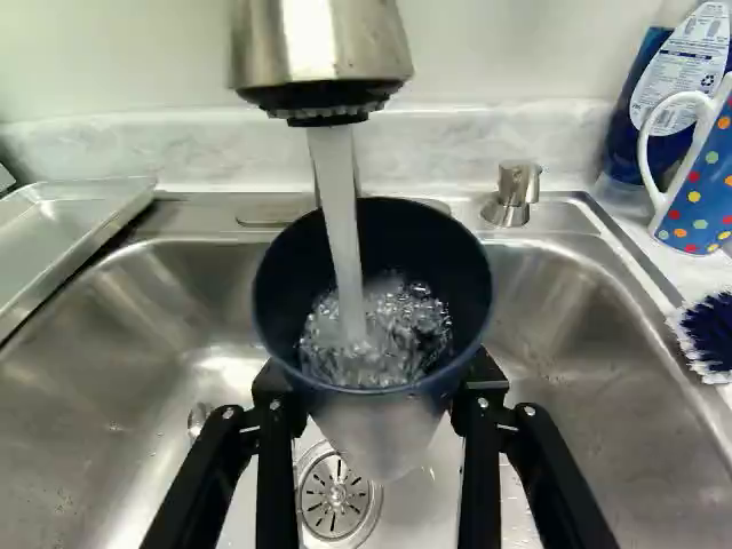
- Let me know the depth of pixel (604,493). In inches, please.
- I'd estimate 9.0 in.
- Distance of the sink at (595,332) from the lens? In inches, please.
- The sink at (595,332) sits about 10.2 in away.
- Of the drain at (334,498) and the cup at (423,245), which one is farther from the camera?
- The more distant is the drain.
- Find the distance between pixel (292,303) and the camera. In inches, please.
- Its depth is about 5.0 in.
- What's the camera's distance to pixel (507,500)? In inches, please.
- It's roughly 11.8 in from the lens.
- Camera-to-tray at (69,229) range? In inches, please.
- That's 13.0 in.
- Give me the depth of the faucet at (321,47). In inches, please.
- The faucet at (321,47) sits about 2.3 in away.
